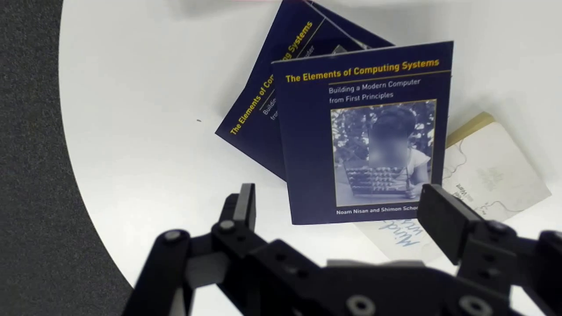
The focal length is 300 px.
9.2 centimeters: is the navy book at column 363, row 98 wider than that? (yes/no)
yes
